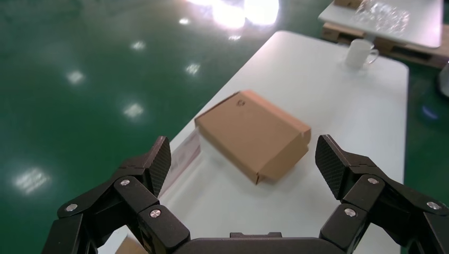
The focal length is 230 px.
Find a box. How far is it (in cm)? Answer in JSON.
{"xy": [259, 137], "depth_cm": 59.8}
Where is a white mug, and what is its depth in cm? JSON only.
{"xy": [360, 48], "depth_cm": 72.0}
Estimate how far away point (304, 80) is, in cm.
73.7
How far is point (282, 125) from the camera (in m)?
0.615
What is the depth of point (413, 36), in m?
0.838
